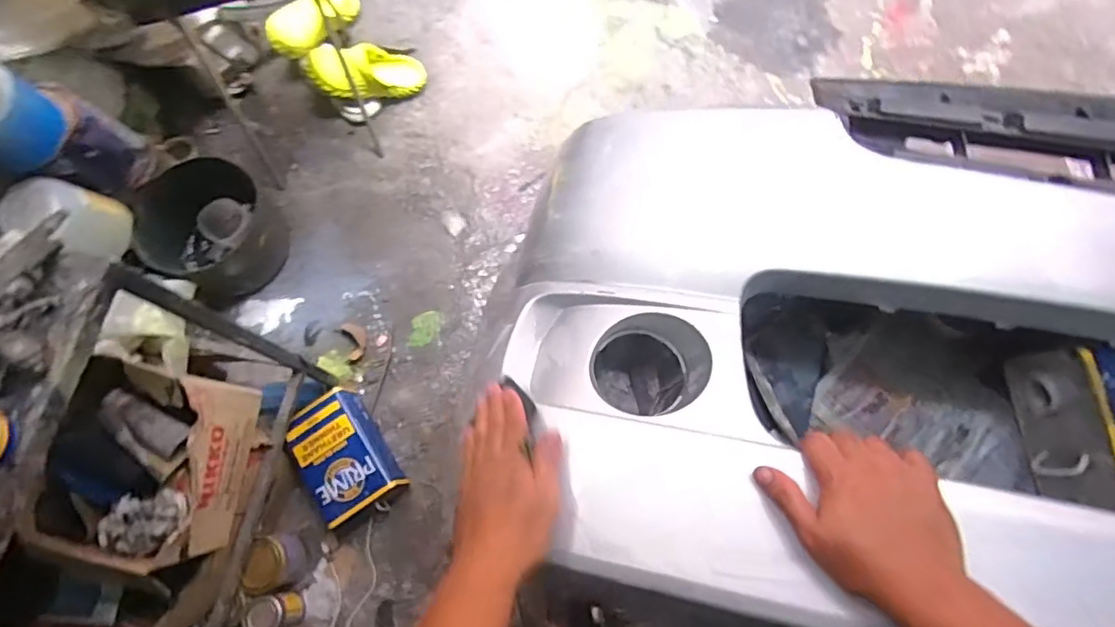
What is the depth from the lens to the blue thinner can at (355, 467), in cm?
129.5
